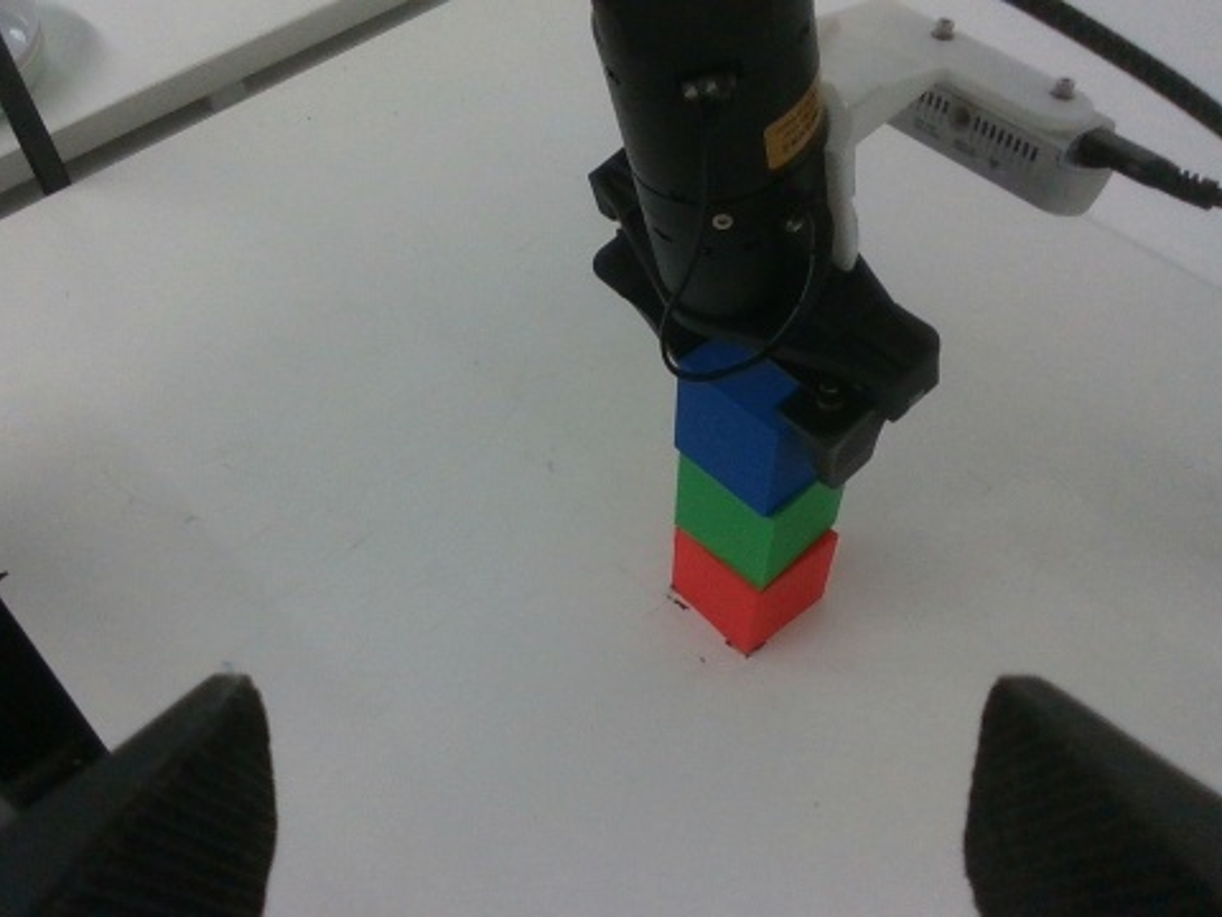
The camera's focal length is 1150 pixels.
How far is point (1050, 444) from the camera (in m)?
0.585
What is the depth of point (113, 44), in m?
0.826
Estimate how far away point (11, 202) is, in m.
0.765
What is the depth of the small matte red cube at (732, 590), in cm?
51.6
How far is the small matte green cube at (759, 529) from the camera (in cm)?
48.0
